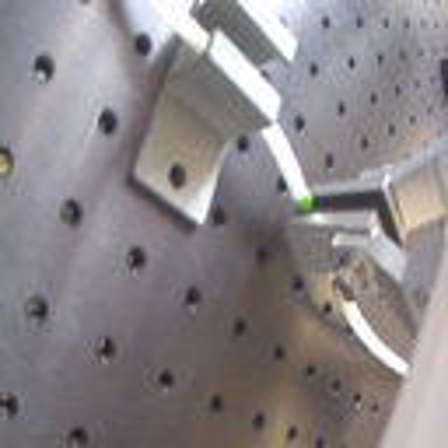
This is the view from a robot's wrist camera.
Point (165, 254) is 0.0 centimeters above the table.
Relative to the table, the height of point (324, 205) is 2.6 centimeters.
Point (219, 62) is 2.9 centimeters above the table.
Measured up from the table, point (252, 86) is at 2.9 centimeters.
